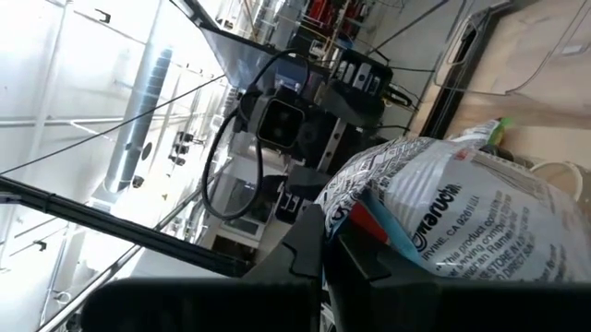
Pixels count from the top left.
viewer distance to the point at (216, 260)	0.682 meters
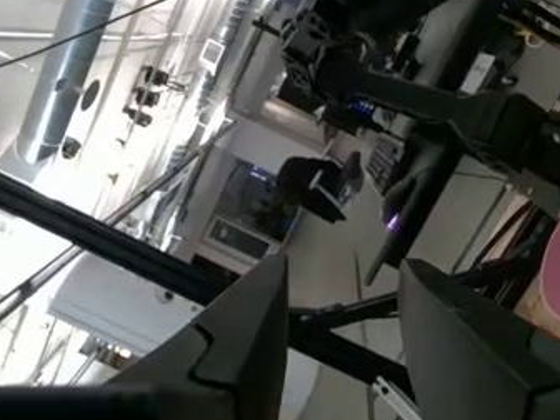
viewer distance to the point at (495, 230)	0.832 meters
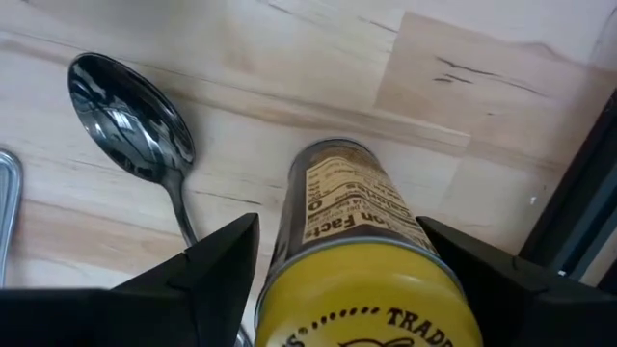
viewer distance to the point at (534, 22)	0.138 meters
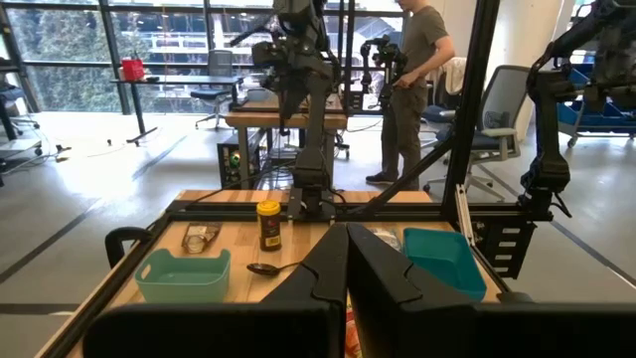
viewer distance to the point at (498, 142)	2.532 meters
